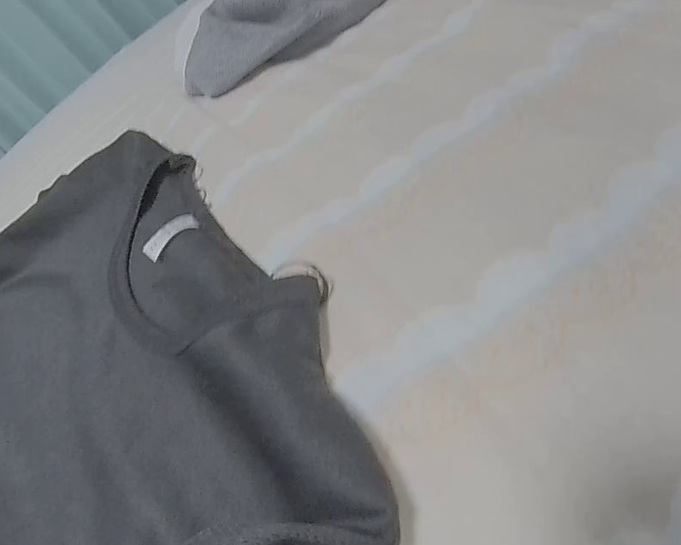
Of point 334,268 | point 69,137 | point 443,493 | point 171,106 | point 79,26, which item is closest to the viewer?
point 443,493

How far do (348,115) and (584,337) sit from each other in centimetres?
16.7

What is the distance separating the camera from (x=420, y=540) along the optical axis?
9.4 cm

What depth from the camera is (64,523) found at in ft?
0.39

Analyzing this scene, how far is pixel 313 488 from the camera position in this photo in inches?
3.97

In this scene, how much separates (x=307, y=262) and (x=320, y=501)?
9.6 centimetres

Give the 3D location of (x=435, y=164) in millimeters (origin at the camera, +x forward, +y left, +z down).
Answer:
(185, -38, -43)

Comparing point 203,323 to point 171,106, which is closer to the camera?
point 203,323

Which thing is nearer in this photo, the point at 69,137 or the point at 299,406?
the point at 299,406

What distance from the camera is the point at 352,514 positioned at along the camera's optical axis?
9.5cm

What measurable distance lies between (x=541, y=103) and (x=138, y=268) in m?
0.20

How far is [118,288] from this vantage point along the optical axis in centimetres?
20.7

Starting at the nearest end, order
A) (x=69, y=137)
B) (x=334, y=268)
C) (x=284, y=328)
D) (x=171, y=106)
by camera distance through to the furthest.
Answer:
(x=284, y=328) → (x=334, y=268) → (x=171, y=106) → (x=69, y=137)

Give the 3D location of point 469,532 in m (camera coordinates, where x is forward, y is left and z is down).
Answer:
(0.092, -0.032, 0.056)

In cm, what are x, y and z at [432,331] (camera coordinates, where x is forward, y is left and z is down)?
(13.4, -2.7, 1.7)

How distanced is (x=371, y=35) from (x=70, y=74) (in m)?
1.40

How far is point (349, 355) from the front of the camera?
0.14m

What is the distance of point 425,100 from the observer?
220mm

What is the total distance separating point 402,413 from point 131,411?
9.9 cm

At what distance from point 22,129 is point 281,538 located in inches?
66.08

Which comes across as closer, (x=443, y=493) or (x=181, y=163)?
(x=443, y=493)

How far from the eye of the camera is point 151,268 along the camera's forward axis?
209mm

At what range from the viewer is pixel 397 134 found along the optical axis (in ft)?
0.69
